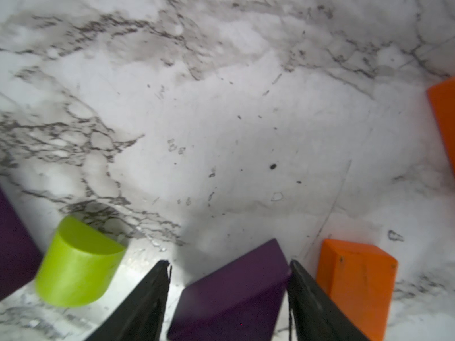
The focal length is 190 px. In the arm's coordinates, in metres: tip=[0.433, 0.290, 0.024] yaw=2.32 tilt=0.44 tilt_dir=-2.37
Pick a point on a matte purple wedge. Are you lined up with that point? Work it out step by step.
Matte purple wedge: at (235, 295)
Where the gripper would land: (230, 275)
Offset right in the picture: about 0.002 m
Offset up in the picture: about -0.002 m
Picture right, in the arm's axes = (cos(yaw), sin(yaw)) = (cos(2.32), sin(2.32)) = (-0.681, 0.732)
Picture up, in the arm's axes = (-sin(yaw), cos(yaw)) = (-0.732, -0.681)
Move = offset right * picture right + offset up * picture up = 0.002 * (-0.681, 0.732) + (-0.002) * (-0.732, -0.681) = (0.000, 0.003) m
Goal = tip + move = (0.433, 0.290) + (0.000, 0.003) = (0.433, 0.293) m
Distance to move = sqrt(0.000^2 + 0.003^2) = 0.003 m
Lined up (within 0.02 m)? 0.003 < 0.02, so yes
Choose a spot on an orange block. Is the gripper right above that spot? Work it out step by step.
Orange block: at (358, 280)
Where the gripper would land: (230, 275)
Offset right in the picture: about 0.059 m
Offset up in the picture: about 0.001 m
Picture right, in the arm's axes = (cos(yaw), sin(yaw)) = (cos(2.32), sin(2.32)) = (-0.681, 0.732)
Picture up, in the arm's axes = (-sin(yaw), cos(yaw)) = (-0.732, -0.681)
Move = offset right * picture right + offset up * picture up = 0.059 * (-0.681, 0.732) + 0.001 * (-0.732, -0.681) = (-0.041, 0.043) m
Goal = tip + move = (0.433, 0.290) + (-0.041, 0.043) = (0.392, 0.333) m
Distance to move = sqrt((-0.041)^2 + 0.043^2) = 0.059 m
Lined up (within 0.02 m)? 0.059 >= 0.02, so no
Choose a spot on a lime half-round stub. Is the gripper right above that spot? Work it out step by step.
Lime half-round stub: at (77, 262)
Where the gripper would land: (230, 275)
Offset right in the picture: about -0.071 m
Offset up in the picture: about 0.009 m
Picture right, in the arm's axes = (cos(yaw), sin(yaw)) = (cos(2.32), sin(2.32)) = (-0.681, 0.732)
Picture up, in the arm's axes = (-sin(yaw), cos(yaw)) = (-0.732, -0.681)
Move = offset right * picture right + offset up * picture up = -0.071 * (-0.681, 0.732) + 0.009 * (-0.732, -0.681) = (0.042, -0.058) m
Goal = tip + move = (0.433, 0.290) + (0.042, -0.058) = (0.475, 0.232) m
Distance to move = sqrt(0.042^2 + (-0.058)^2) = 0.072 m
Lined up (within 0.02 m)? 0.072 >= 0.02, so no
